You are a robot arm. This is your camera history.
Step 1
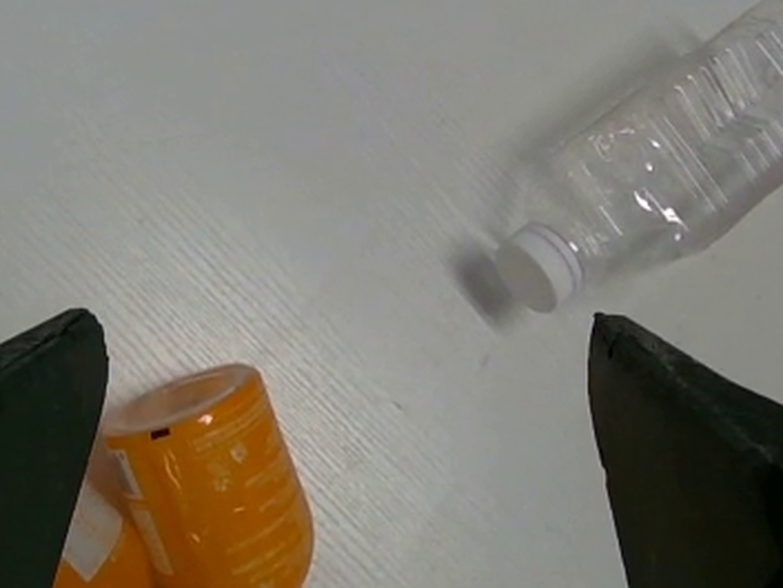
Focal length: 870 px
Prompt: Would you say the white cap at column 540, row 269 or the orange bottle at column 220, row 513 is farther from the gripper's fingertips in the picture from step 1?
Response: the white cap

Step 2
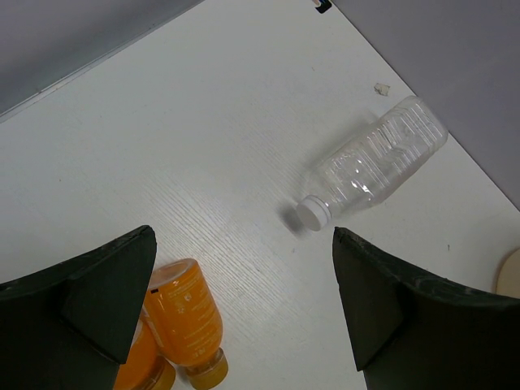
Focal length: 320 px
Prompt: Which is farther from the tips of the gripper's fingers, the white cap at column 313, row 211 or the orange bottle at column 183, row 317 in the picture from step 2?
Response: the white cap

